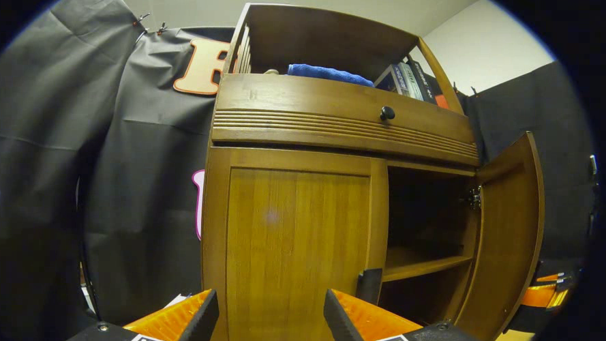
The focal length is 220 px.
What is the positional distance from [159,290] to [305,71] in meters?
0.744

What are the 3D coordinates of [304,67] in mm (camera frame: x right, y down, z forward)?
(9, -223, 372)

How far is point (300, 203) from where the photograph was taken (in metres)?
0.281

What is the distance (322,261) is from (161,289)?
539mm

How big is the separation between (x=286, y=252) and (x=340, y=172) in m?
0.143

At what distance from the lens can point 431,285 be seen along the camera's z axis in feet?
1.481

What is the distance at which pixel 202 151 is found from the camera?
0.613 m

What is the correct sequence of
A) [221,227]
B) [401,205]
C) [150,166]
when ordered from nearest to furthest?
[221,227]
[150,166]
[401,205]

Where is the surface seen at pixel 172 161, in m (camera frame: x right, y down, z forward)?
(-0.368, -0.039, 0.539)

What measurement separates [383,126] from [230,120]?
239 millimetres

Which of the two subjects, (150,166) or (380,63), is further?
(380,63)

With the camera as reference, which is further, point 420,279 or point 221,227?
point 420,279

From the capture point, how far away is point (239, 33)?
40.4 cm

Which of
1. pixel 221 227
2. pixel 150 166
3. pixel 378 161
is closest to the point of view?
pixel 221 227

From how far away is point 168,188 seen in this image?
0.525 metres

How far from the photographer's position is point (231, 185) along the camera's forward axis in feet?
0.880

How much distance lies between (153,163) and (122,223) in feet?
0.681

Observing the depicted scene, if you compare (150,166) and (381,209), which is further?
(150,166)

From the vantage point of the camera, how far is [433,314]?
389mm

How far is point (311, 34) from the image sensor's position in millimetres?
585

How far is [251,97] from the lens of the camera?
31.0 cm

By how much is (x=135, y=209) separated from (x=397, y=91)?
2.663 feet

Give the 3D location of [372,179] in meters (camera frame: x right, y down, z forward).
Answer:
(0.103, 0.013, 0.309)
